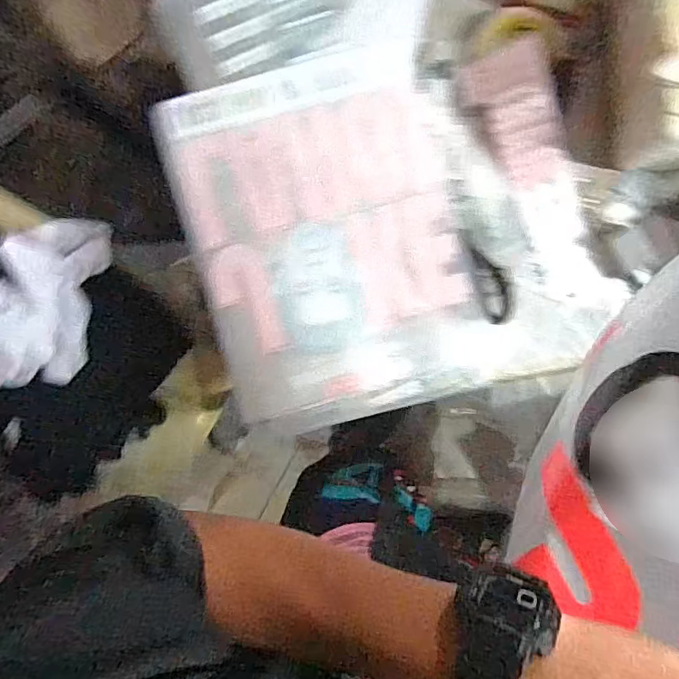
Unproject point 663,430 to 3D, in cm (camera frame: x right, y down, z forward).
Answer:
(18.7, 5.2, 28.1)

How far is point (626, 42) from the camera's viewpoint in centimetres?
48.3

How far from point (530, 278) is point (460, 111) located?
201 mm

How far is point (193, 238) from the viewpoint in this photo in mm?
582

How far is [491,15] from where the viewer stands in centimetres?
54.2

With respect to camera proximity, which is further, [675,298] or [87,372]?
[87,372]

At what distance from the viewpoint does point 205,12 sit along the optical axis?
0.55 meters

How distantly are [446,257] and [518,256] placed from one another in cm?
8.2

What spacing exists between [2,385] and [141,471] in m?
0.27

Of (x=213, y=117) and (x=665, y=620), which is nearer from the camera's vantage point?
(x=665, y=620)

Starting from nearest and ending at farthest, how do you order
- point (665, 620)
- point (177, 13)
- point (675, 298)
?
point (665, 620), point (675, 298), point (177, 13)

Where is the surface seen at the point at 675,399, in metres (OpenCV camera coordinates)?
(0.196, 0.034, 0.283)

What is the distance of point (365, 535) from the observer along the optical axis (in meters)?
0.50

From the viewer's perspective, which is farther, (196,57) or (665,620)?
(196,57)

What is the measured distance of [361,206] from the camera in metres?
0.57

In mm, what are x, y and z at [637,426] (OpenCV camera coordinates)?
(178, 51, 291)

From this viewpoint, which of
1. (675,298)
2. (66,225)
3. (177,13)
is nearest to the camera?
(675,298)

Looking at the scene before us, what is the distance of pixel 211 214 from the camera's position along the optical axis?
575 mm

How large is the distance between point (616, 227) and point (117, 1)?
1.47 meters

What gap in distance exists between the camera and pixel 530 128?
21.11 inches

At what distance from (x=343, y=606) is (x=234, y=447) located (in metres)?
1.12

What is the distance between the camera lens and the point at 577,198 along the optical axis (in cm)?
55.8

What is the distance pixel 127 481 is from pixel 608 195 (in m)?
0.88
